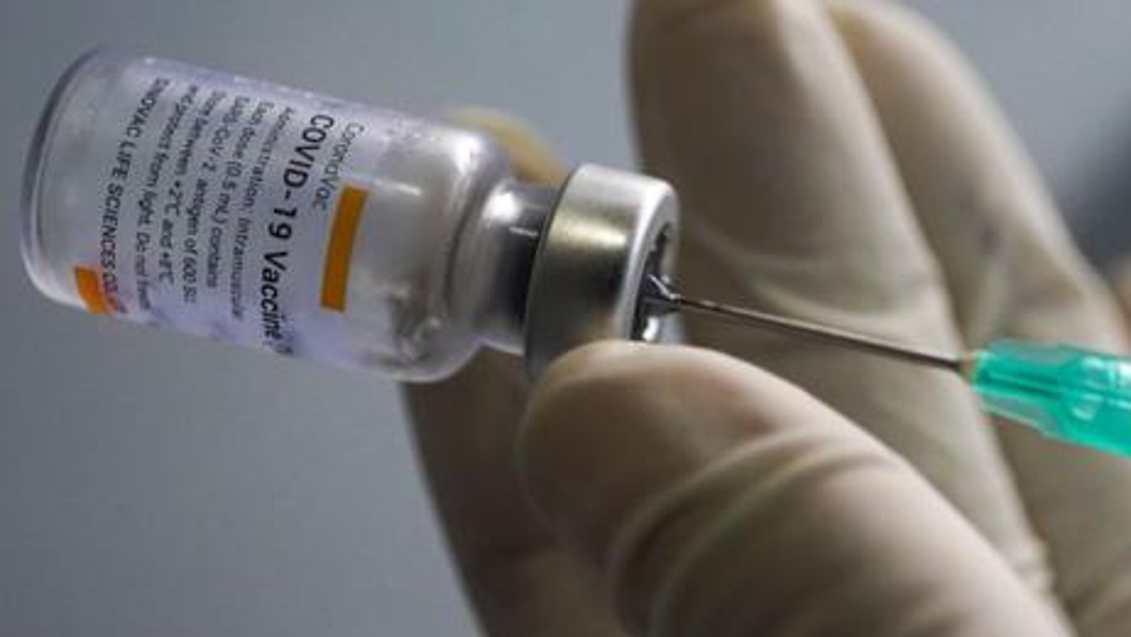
Tell me how wide the vaccine vial at pixel (326, 224) is. (in inches) Approx. 0.6in.
How long does the vaccine vial at pixel (326, 224) measure from end to end in inches? Approx. 1.4in.
